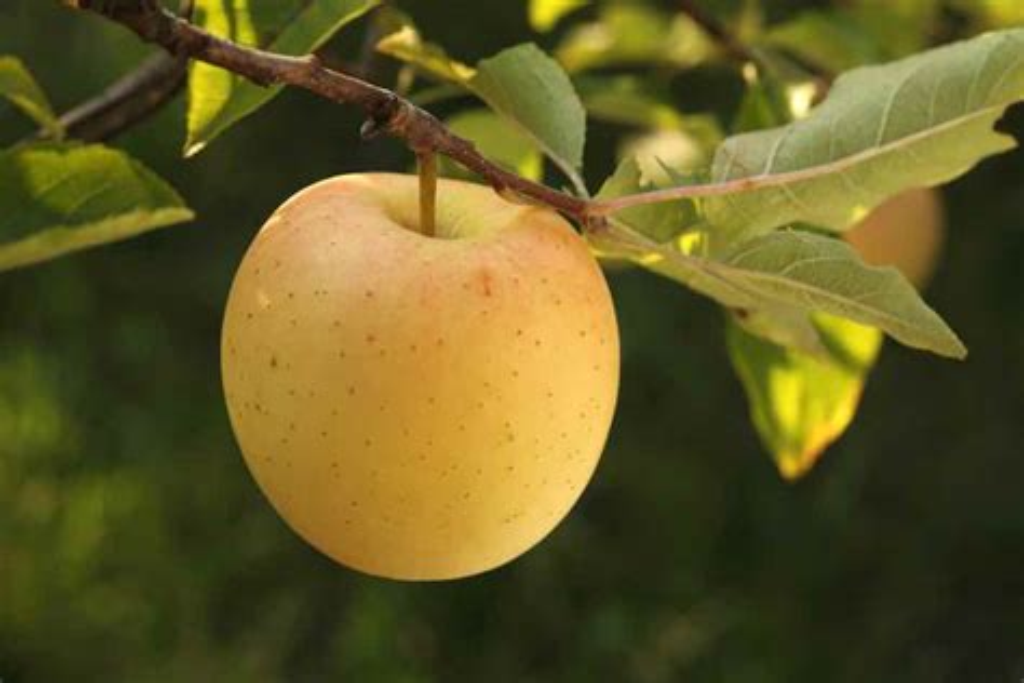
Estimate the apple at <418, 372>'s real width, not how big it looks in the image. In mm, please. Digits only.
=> 75
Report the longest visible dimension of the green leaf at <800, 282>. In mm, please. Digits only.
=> 71
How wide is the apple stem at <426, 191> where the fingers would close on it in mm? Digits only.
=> 3
